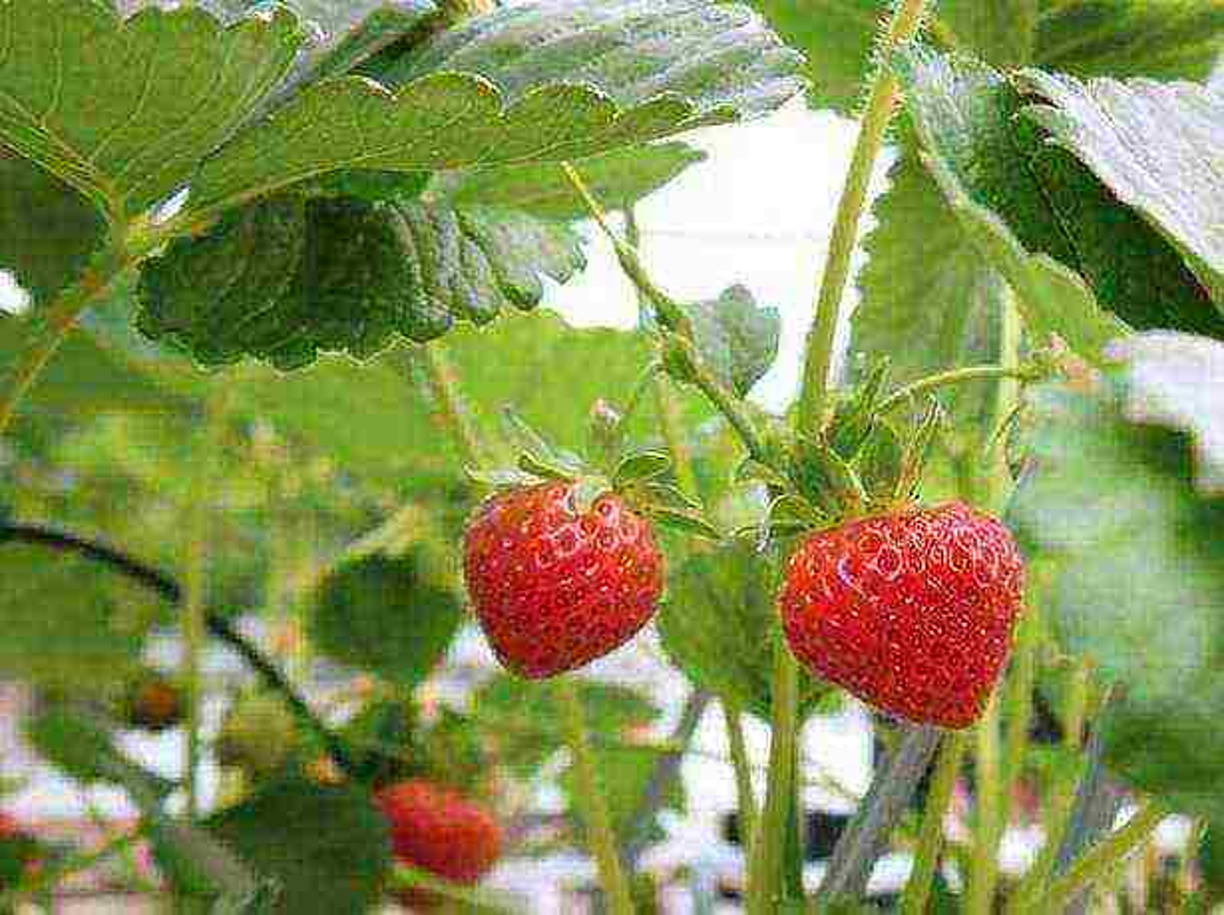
Does the ripe red strawberry located at (x=908, y=609) measure less than 2 cm from side to side? Write 1 for yes and 0 for no.
Answer:
0
How long is the strawberry calyx located at (x=602, y=472), as best you can tell? Answer in a sentence.
Answer:
The longest side of the strawberry calyx located at (x=602, y=472) is approximately 4 cm.
distance from camera to the ripe red strawberry located at (x=908, y=609)? Answer in a sentence.
Answer:
The ripe red strawberry located at (x=908, y=609) sits 36 cm from the camera.
distance from the green sepal located at (x=918, y=450) to the strawberry calyx located at (x=602, y=472)? Answer in a sentence.
Answer:
distance from the green sepal located at (x=918, y=450) to the strawberry calyx located at (x=602, y=472) is roughly 5 cm
